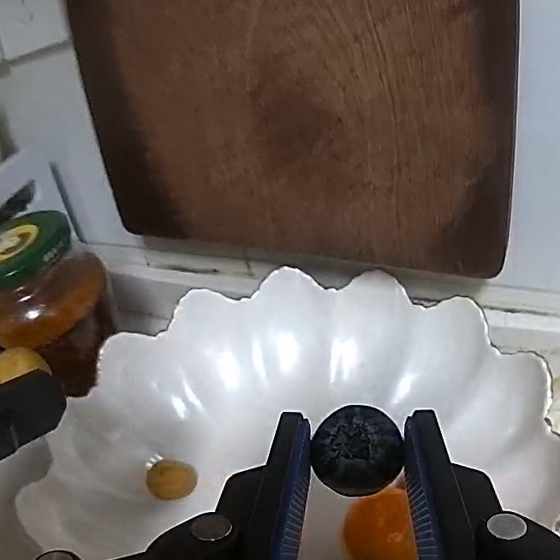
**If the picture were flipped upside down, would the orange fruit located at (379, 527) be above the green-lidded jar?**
yes

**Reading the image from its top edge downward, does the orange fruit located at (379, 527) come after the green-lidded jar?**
yes

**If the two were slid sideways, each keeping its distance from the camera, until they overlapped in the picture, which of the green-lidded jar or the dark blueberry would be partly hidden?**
the green-lidded jar

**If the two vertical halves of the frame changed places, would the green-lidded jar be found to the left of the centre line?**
no

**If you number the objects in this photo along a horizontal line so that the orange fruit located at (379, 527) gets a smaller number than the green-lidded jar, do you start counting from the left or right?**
right

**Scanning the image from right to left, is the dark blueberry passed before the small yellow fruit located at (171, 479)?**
yes

